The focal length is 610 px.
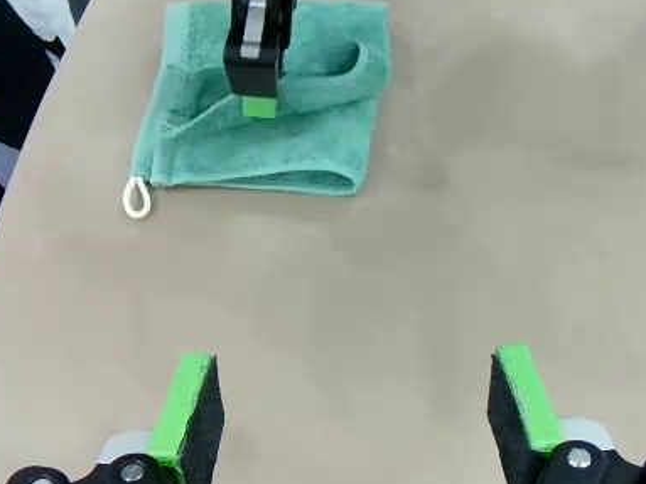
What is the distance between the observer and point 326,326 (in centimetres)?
38.3

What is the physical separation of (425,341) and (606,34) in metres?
0.334

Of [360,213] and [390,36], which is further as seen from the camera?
[390,36]

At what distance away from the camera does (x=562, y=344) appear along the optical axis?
368 mm

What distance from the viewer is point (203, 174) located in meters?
0.432

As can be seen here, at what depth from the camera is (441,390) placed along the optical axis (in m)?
0.360

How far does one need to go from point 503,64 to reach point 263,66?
247 millimetres

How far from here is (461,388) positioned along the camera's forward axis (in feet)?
1.183

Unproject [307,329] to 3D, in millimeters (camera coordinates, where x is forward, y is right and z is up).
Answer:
(382, -10, -55)

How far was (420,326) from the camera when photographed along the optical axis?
38.0cm

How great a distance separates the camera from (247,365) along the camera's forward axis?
0.373 metres

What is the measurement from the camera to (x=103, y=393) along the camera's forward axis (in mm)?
367

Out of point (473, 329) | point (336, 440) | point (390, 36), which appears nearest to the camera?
point (336, 440)

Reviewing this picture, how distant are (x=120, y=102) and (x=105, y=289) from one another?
6.48 inches

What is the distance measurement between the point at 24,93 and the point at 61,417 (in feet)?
2.285

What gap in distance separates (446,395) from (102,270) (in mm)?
242

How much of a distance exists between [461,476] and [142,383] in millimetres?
202

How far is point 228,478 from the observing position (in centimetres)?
34.1

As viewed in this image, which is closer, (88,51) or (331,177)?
(331,177)

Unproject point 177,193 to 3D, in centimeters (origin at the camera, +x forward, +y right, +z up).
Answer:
(43.3, -10.5, 3.4)

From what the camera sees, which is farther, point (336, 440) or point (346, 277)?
point (346, 277)

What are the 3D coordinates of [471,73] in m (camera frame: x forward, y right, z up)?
(0.472, 0.119, 0.136)

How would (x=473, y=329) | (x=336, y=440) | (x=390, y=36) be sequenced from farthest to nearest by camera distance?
(x=390, y=36) > (x=473, y=329) > (x=336, y=440)
